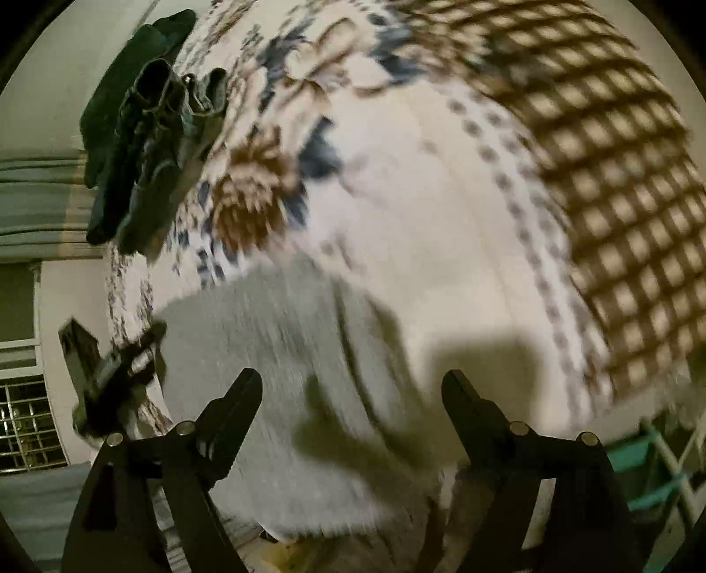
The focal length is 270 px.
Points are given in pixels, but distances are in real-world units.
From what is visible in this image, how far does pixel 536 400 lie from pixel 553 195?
127mm

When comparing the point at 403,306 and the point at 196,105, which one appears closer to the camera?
the point at 403,306

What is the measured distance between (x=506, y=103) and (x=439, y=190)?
0.083 meters

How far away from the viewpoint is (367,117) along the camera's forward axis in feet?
0.585

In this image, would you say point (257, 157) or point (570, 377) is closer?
point (570, 377)

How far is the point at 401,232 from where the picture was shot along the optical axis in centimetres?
17.7

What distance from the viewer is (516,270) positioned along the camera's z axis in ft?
0.463

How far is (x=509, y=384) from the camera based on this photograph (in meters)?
0.147

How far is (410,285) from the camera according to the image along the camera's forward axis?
0.585 feet

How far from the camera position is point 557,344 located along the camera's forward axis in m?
0.129

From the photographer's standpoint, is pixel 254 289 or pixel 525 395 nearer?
pixel 525 395

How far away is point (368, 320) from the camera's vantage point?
19.6cm

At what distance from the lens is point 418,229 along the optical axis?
0.561ft

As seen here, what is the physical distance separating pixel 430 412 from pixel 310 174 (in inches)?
8.10

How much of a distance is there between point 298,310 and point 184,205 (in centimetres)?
28.7

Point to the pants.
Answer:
[274,352]

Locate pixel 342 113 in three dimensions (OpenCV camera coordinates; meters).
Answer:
(-0.004, -0.151, 0.189)

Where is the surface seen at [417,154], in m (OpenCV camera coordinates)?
(0.047, -0.097, 0.163)
